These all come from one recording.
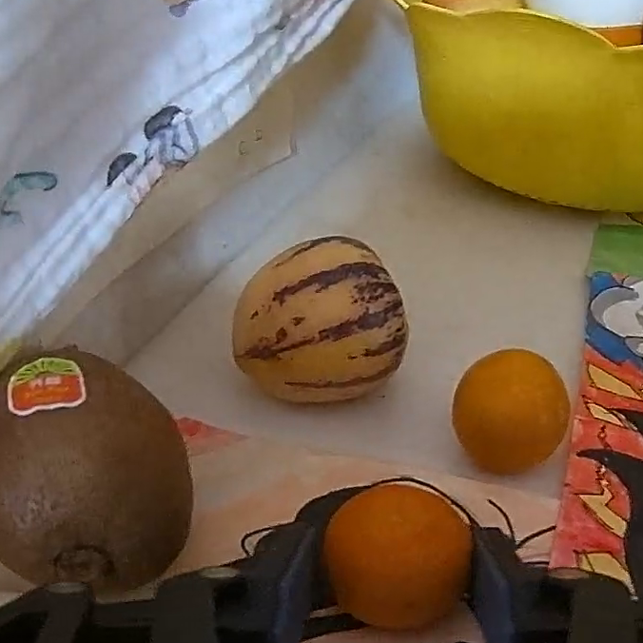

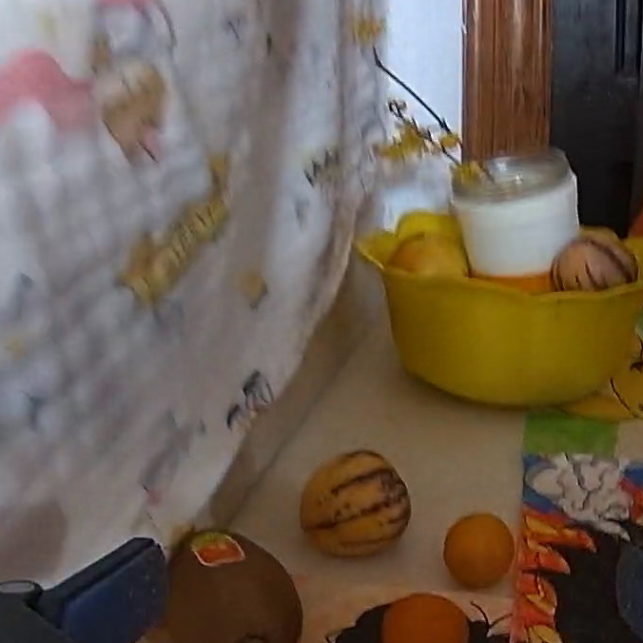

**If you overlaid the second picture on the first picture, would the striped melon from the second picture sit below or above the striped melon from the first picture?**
Below.

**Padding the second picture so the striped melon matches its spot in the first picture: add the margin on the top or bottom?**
Bottom.

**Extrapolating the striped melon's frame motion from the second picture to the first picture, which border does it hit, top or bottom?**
Top.

